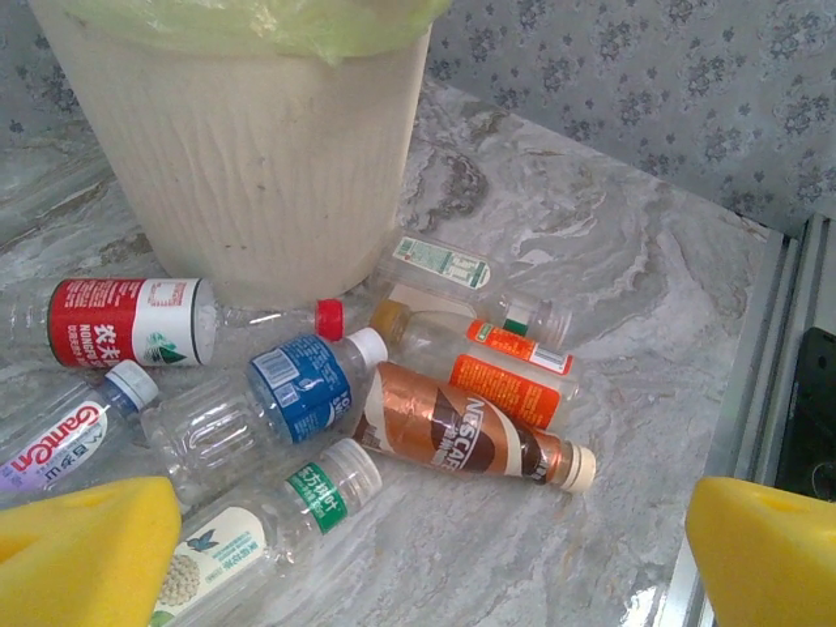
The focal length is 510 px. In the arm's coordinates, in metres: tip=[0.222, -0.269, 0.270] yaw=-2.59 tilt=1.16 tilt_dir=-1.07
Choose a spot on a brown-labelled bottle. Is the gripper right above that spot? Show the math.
Brown-labelled bottle: pixel (457, 438)
Spot straight below the gripper: below the image
Error right in the image: about 0.040 m
Error up in the image: about 0.116 m
Image right, in the arm's axes = (cos(yaw), sin(yaw)) = (cos(-2.59), sin(-2.59)) = (-0.852, -0.524)
Image up, in the arm's axes = (-sin(yaw), cos(yaw)) = (0.524, -0.852)
Move = error right * image right + error up * image up = 0.040 * (-0.852, -0.524) + 0.116 * (0.524, -0.852) = (0.027, -0.120) m
Goal = tip + move = (0.222, -0.269) + (0.027, -0.120) = (0.249, -0.389) m
Length of the move = sqrt(0.027^2 + (-0.120)^2) = 0.123 m
Lined up (within 0.02 m)? 0.123 >= 0.02, so no
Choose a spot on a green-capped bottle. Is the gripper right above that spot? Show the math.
Green-capped bottle: pixel (261, 523)
Spot straight below the gripper: below the image
Error right in the image: about -0.068 m
Error up in the image: about 0.059 m
Image right, in the arm's axes = (cos(yaw), sin(yaw)) = (cos(-2.59), sin(-2.59)) = (-0.852, -0.524)
Image up, in the arm's axes = (-sin(yaw), cos(yaw)) = (0.524, -0.852)
Move = error right * image right + error up * image up = -0.068 * (-0.852, -0.524) + 0.059 * (0.524, -0.852) = (0.089, -0.015) m
Goal = tip + move = (0.222, -0.269) + (0.089, -0.015) = (0.311, -0.284) m
Length of the move = sqrt(0.089^2 + (-0.015)^2) = 0.090 m
Lined up (within 0.02 m)? 0.090 >= 0.02, so no
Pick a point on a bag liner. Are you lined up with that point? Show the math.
Bag liner: pixel (261, 20)
Spot straight below the gripper: below the image
Error right in the image: about -0.075 m
Error up in the image: about 0.213 m
Image right, in the arm's axes = (cos(yaw), sin(yaw)) = (cos(-2.59), sin(-2.59)) = (-0.852, -0.524)
Image up, in the arm's axes = (-sin(yaw), cos(yaw)) = (0.524, -0.852)
Move = error right * image right + error up * image up = -0.075 * (-0.852, -0.524) + 0.213 * (0.524, -0.852) = (0.176, -0.142) m
Goal = tip + move = (0.222, -0.269) + (0.176, -0.142) = (0.398, -0.411) m
Length of the move = sqrt(0.176^2 + (-0.142)^2) = 0.226 m
Lined up (within 0.02 m)? 0.226 >= 0.02, so no
